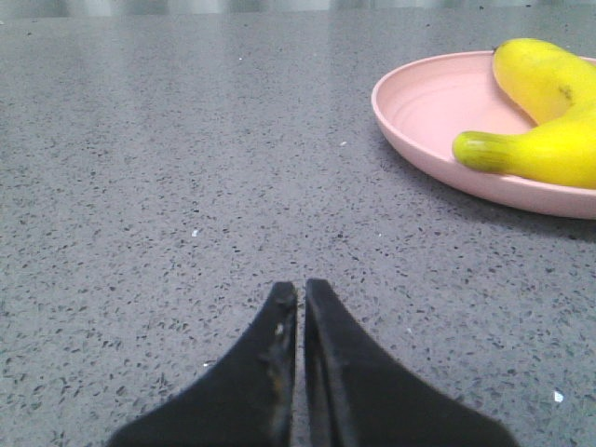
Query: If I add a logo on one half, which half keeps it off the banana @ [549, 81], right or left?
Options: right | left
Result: left
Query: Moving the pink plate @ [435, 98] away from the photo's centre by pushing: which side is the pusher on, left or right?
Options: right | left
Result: left
